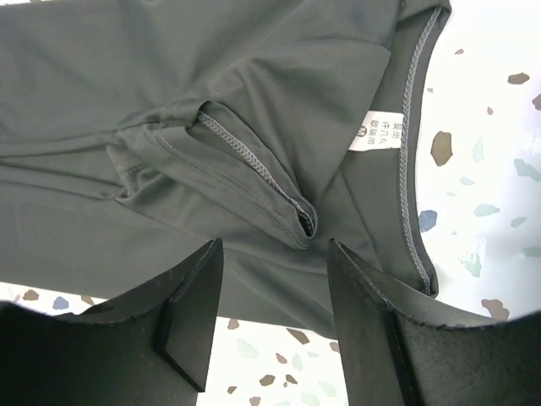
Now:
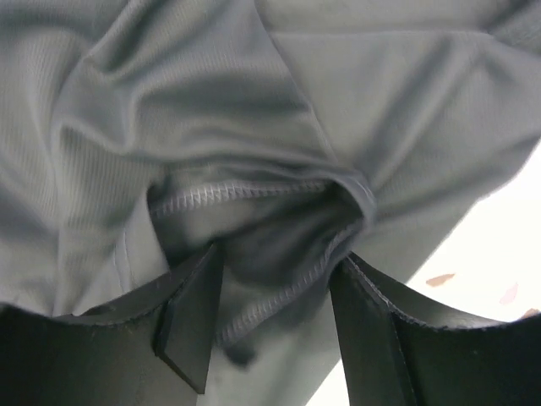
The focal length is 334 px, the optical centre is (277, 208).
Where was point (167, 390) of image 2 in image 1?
on the gripper
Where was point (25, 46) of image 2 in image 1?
out of view
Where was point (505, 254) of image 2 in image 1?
out of view
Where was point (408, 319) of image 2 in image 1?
on the gripper
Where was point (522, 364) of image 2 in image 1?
on the gripper
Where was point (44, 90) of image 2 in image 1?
out of view
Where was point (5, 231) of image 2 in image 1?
out of view
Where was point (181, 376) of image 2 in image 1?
on the gripper
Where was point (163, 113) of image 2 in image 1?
out of view
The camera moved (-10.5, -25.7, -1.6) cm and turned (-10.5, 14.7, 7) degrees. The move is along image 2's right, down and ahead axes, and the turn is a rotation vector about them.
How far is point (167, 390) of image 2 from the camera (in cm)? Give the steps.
In image 1: it moves with the camera, so can't triangulate
Depth ≈ 7.6 cm
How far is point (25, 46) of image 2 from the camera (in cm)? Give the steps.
In image 1: out of view, so can't triangulate
Depth ≈ 10.7 cm
